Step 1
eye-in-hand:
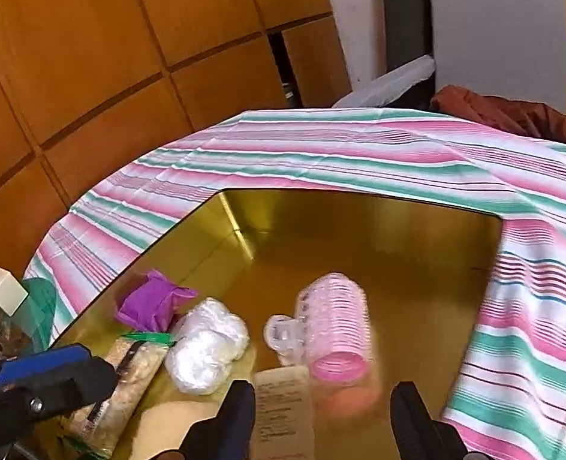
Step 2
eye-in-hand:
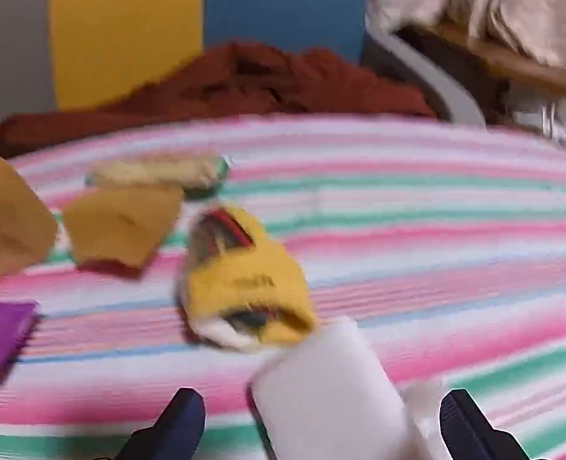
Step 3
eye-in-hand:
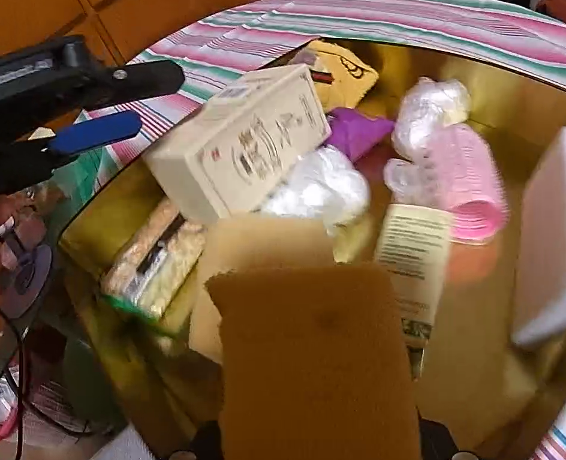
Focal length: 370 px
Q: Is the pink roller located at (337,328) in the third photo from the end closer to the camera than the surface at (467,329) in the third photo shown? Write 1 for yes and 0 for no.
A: 0
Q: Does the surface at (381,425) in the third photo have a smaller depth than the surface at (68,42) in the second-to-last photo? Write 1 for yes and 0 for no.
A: 1
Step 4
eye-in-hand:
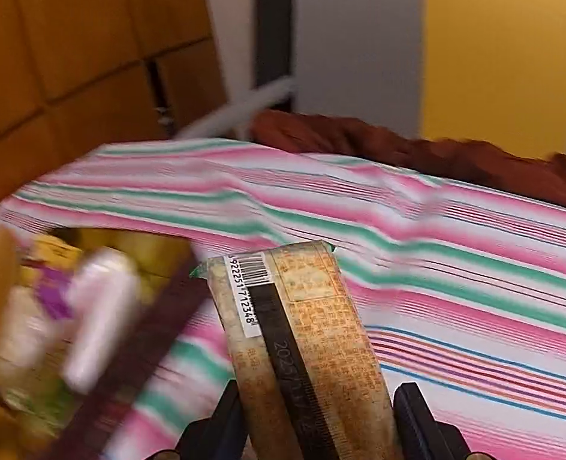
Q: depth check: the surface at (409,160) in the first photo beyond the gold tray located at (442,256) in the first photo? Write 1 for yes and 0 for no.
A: 1
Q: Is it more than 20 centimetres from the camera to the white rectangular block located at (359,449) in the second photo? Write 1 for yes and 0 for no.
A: 0
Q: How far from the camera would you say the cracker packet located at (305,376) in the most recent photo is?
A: 10.4 centimetres
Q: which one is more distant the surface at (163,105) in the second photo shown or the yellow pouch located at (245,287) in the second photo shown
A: the surface at (163,105) in the second photo shown
